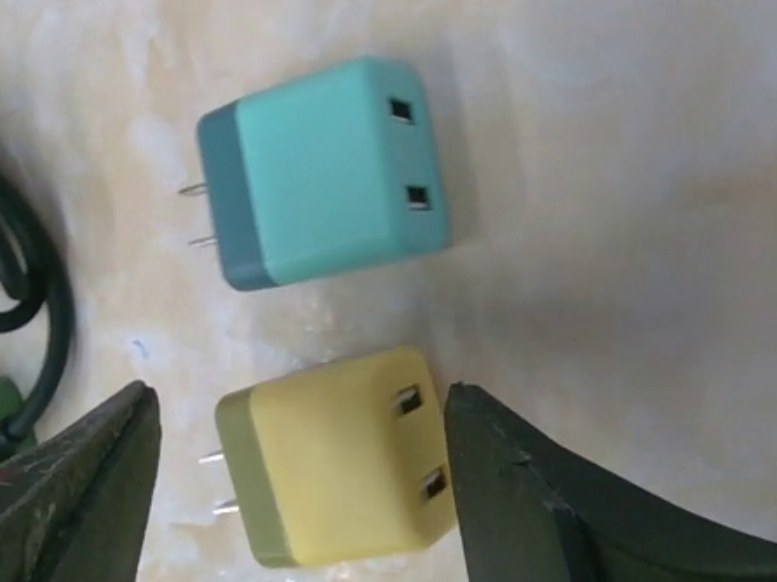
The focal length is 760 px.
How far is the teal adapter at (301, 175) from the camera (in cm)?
16.3
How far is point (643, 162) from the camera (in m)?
0.142
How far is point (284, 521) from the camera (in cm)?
15.0
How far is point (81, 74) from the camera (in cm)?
22.4
